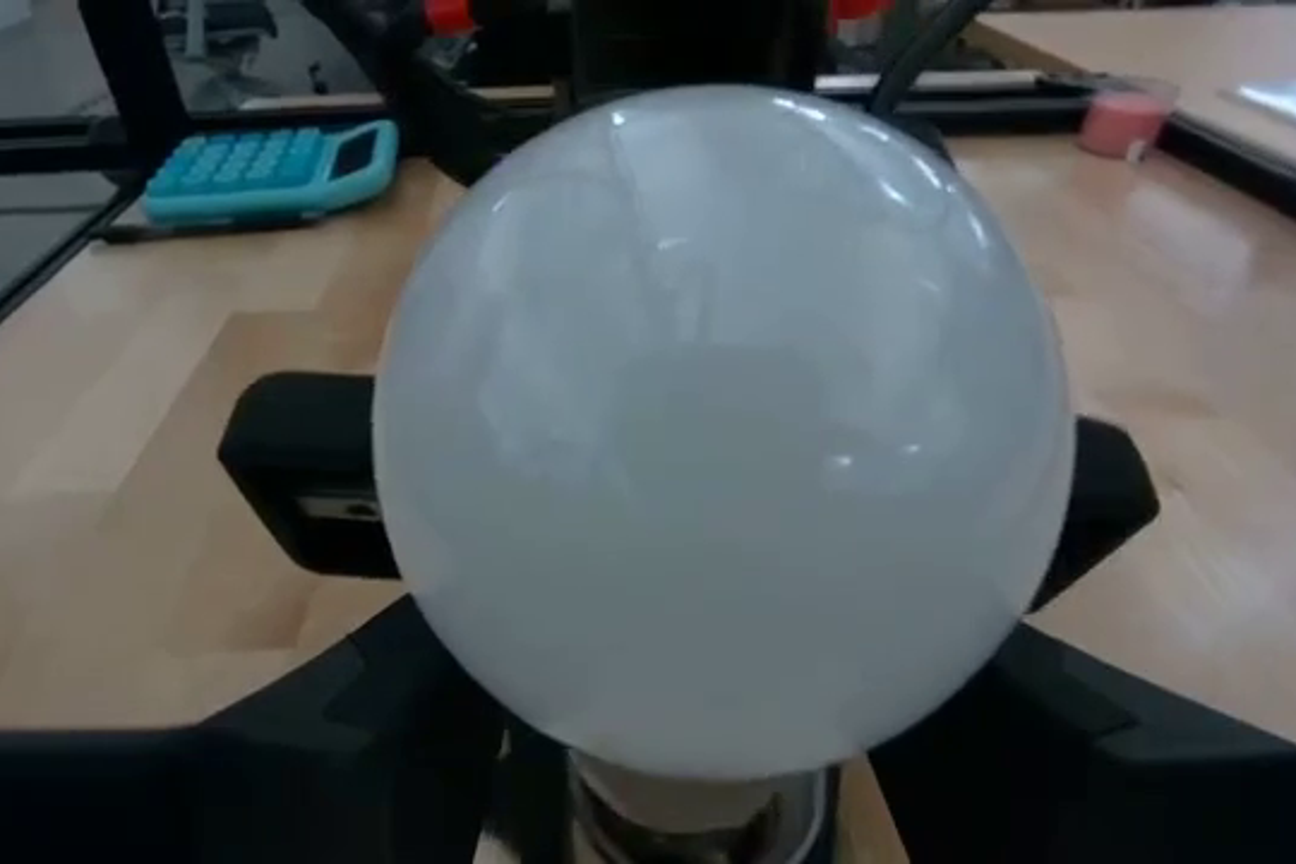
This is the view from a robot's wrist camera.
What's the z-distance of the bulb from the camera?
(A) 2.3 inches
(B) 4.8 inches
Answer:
A
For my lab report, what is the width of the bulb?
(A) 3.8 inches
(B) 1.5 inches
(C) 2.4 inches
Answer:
C
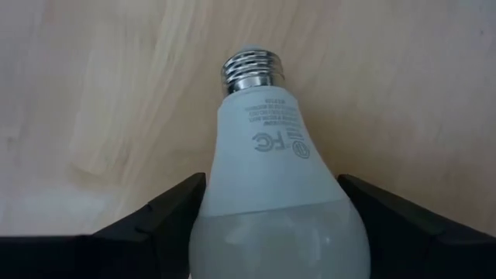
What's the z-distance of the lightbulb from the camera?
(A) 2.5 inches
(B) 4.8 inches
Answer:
A
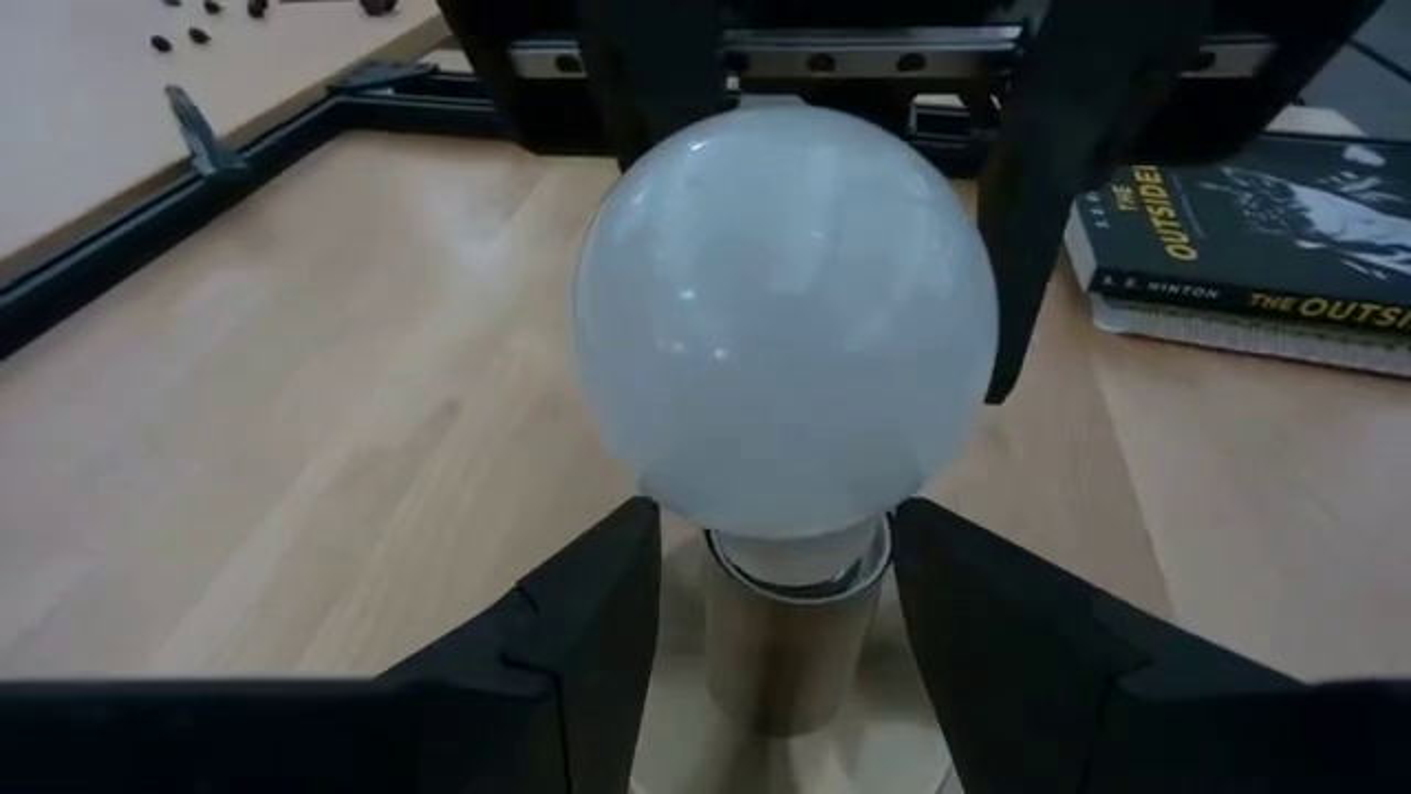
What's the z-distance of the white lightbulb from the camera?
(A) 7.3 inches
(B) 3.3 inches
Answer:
B
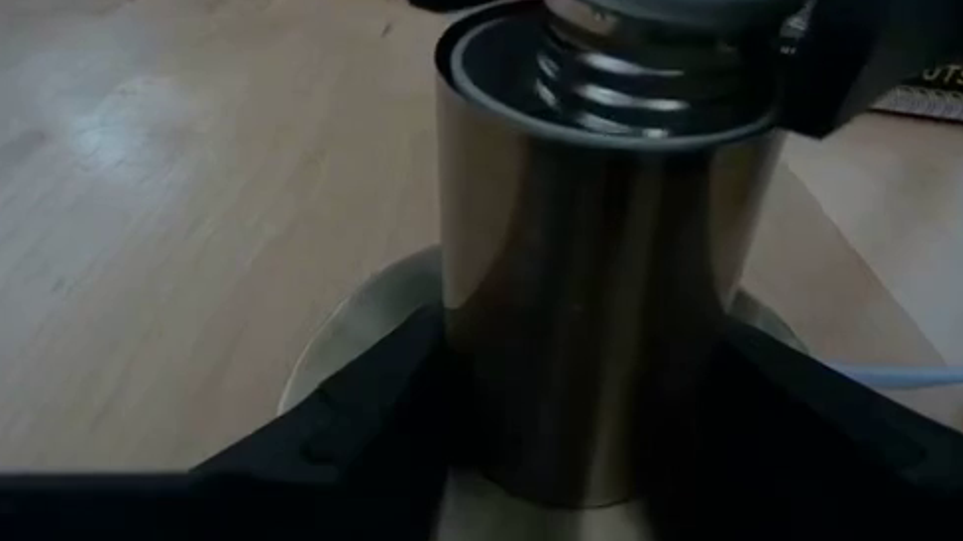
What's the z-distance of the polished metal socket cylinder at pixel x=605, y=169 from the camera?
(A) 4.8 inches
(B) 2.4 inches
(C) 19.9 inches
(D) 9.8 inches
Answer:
B
